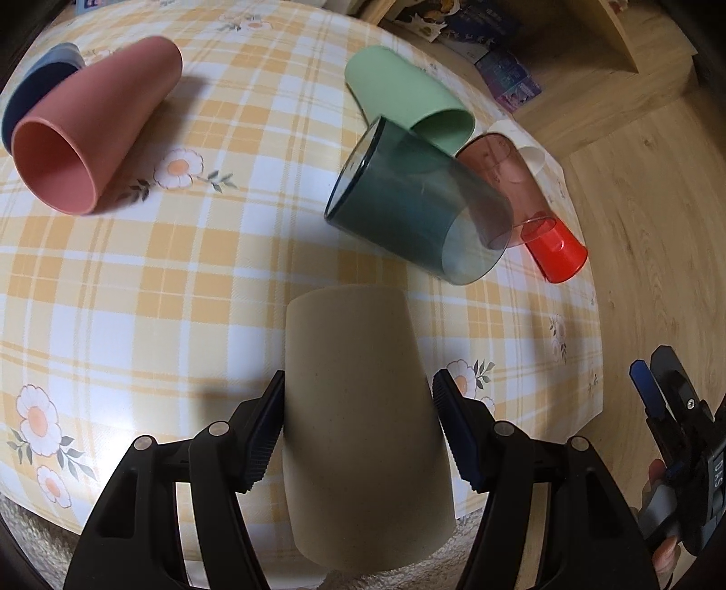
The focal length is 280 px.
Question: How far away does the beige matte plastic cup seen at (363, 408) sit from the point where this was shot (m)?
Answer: 0.085 metres.

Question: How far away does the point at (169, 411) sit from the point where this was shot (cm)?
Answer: 9.9 centimetres.

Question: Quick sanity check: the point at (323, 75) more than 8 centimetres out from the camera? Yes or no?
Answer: Yes.

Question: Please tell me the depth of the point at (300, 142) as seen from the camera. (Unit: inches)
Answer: 6.4 inches.

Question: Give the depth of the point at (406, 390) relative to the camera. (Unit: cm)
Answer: 9.3 centimetres.

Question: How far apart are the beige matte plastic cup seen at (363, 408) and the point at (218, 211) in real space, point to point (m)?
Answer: 0.120 metres.

